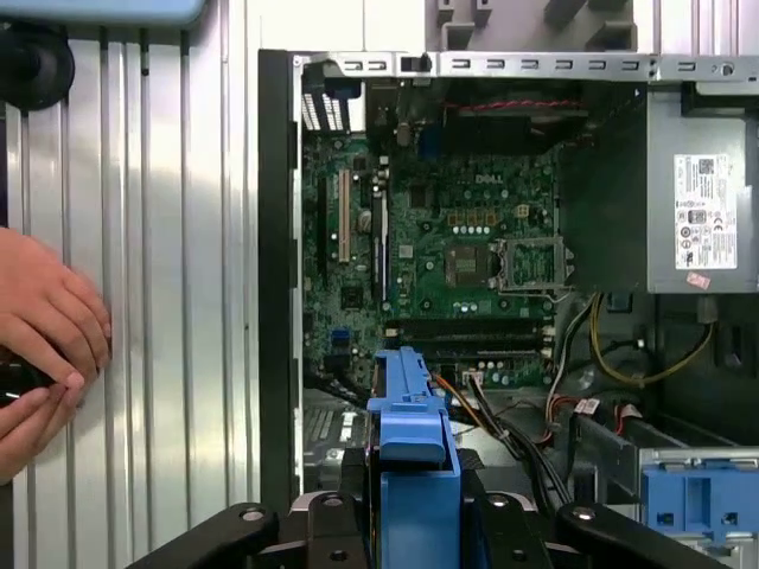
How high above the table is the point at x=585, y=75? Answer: It's 170 millimetres up.
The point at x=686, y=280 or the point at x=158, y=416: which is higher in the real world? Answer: The point at x=686, y=280 is higher.
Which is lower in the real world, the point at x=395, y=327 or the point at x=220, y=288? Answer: The point at x=220, y=288 is lower.
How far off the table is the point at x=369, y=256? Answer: It's 20 millimetres up.
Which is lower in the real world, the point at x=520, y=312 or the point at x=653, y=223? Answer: It's the point at x=520, y=312.
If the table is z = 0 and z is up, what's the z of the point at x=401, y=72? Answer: It's 172 millimetres up.
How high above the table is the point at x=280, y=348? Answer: Its height is 174 millimetres.
